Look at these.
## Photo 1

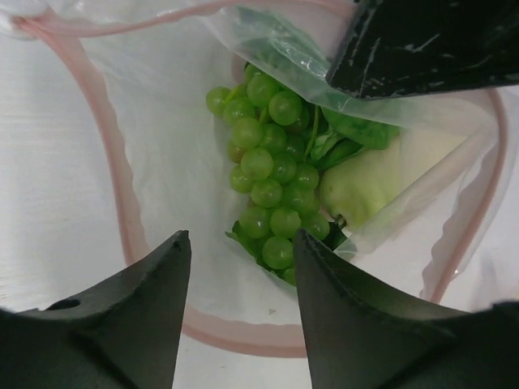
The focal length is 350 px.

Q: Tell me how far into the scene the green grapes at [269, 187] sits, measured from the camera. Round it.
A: Estimated at 21 centimeters.
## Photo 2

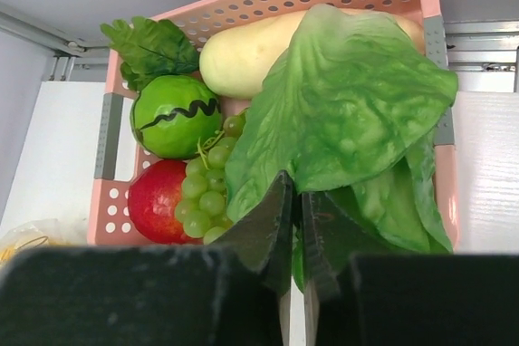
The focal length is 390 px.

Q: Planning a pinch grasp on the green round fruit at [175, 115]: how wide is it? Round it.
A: It's about 7 centimeters across.
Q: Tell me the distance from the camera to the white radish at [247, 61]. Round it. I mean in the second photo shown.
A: Roughly 31 centimeters from the viewpoint.
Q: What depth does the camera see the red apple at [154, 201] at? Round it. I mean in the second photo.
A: The depth is 32 centimeters.
